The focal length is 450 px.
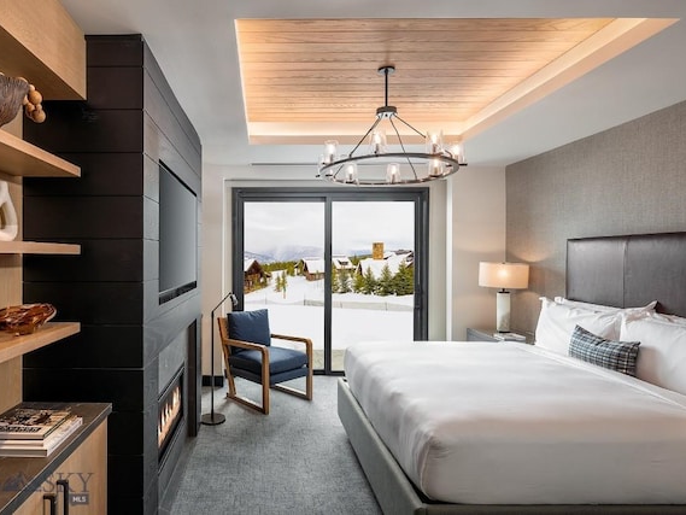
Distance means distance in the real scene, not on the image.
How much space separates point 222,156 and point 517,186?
2997mm

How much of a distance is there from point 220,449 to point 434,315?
285 cm

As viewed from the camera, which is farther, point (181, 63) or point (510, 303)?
point (510, 303)

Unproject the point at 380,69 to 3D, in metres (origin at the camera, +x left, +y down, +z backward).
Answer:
(-0.23, -1.16, -2.81)

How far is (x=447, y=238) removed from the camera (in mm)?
5083

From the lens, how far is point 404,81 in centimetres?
306

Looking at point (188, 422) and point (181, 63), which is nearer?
point (181, 63)

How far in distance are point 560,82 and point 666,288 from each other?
1.42m

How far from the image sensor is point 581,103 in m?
2.89

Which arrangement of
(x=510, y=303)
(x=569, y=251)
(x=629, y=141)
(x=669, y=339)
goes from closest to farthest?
(x=669, y=339) → (x=629, y=141) → (x=569, y=251) → (x=510, y=303)

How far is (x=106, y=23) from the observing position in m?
1.87

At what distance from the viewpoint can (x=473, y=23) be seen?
7.66 feet

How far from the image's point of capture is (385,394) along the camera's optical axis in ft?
8.15

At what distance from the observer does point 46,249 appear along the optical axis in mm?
1601

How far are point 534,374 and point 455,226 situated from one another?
2.48 metres

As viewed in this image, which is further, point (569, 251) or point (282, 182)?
point (282, 182)

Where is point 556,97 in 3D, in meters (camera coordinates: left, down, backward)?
(-1.31, -0.98, -2.81)

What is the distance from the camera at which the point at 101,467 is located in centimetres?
180

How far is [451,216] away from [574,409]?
311 centimetres

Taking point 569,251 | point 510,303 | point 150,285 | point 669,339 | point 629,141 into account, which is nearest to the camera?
point 150,285

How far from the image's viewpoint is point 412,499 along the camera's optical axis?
186 cm

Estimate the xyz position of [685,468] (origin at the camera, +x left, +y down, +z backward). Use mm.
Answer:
(-1377, 849, -1855)

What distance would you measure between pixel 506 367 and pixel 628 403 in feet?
2.61
